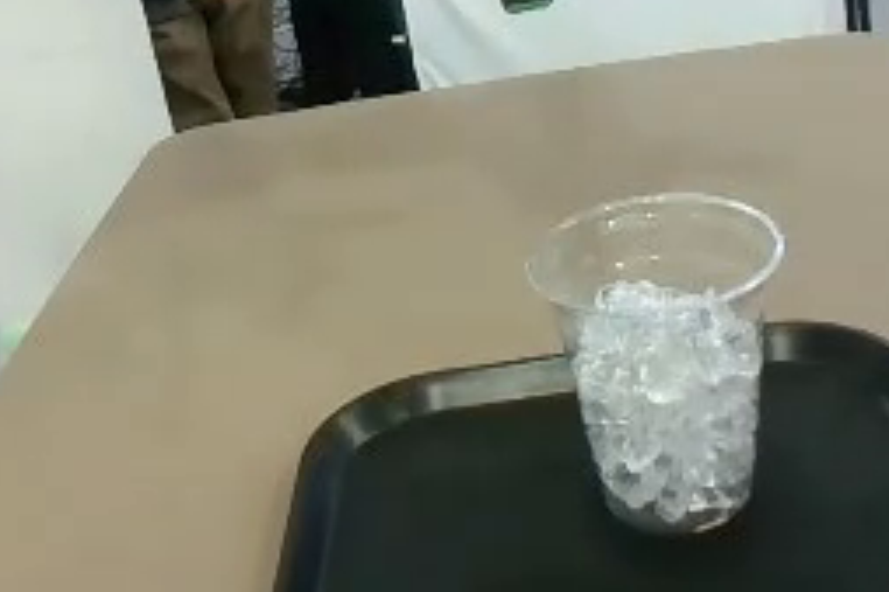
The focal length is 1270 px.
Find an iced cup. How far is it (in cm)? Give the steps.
Location: (663, 366)
Edge pixels: (568, 348), (762, 373)
Apparent span = √((762 - 568)² + (373 - 348)²) = 196 px
True span ≈ 7.0 cm
Depth = focal length · true span / apparent span = 1270 · 7.0 / 196 = 45.4 cm
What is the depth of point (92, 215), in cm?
201.8
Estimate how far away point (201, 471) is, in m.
0.545
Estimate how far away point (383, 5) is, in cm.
277.6
